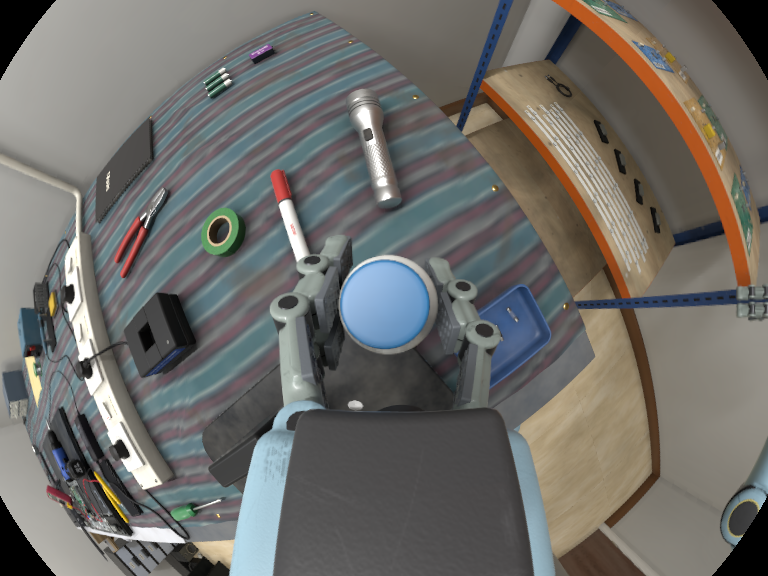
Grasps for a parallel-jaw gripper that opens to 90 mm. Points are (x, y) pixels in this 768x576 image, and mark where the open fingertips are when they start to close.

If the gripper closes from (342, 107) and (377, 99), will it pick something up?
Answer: No

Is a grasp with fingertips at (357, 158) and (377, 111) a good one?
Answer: No

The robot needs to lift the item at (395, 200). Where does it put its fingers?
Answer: [[354, 155], [394, 148]]

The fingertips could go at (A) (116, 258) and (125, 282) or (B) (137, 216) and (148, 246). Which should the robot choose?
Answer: B

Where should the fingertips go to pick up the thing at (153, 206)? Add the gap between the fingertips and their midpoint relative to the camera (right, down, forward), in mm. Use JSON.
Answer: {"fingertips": [[144, 207], [155, 232]], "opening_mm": 72, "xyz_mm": [-391, -115, 305]}

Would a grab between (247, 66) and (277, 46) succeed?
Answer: Yes

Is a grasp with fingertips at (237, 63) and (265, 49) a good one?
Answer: No

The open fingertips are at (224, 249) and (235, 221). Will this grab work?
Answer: No

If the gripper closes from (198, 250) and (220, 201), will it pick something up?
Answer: No

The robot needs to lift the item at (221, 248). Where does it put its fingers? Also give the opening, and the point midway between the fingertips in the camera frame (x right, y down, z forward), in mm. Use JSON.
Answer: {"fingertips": [[213, 262], [238, 205]], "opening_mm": 82, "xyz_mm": [-208, -71, 297]}

